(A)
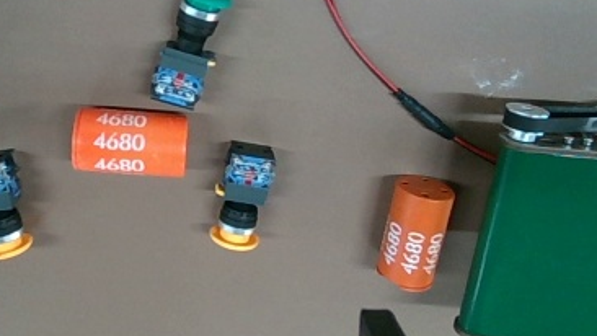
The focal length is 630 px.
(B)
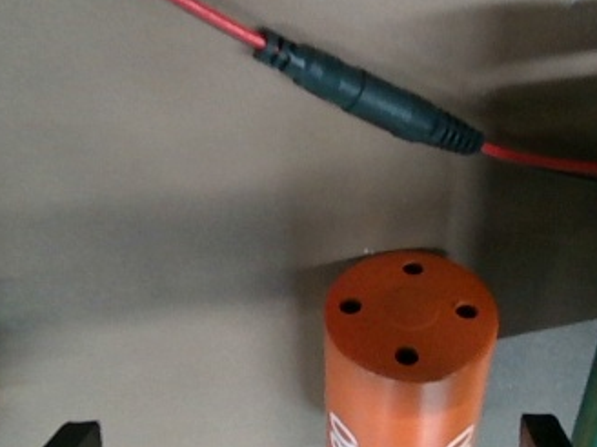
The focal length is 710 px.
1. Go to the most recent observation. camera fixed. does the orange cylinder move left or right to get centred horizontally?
Left.
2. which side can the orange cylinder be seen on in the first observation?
Left.
